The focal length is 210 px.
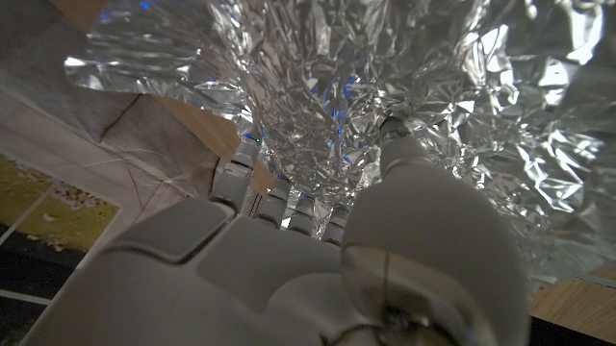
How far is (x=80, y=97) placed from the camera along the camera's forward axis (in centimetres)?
30.4

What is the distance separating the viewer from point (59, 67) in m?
0.29

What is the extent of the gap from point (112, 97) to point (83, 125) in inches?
2.15

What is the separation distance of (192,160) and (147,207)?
0.354 ft

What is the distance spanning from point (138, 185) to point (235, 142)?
166 mm

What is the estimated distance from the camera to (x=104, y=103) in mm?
323

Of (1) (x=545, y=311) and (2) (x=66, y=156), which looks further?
(1) (x=545, y=311)

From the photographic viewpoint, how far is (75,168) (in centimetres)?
29.9

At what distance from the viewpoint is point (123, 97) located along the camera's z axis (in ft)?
1.12

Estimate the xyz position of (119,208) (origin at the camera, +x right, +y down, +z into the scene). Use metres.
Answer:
(-0.294, 0.039, 0.328)

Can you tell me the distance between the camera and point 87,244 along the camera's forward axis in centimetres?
29.8

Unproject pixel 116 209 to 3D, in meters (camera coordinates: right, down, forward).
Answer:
(-0.296, 0.040, 0.325)

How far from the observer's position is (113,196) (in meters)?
0.32

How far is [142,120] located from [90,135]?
69mm

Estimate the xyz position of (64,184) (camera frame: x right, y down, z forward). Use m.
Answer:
(-0.336, 0.004, 0.291)

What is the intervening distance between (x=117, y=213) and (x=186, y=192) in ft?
0.33

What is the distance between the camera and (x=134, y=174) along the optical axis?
345mm

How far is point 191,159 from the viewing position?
0.42 meters
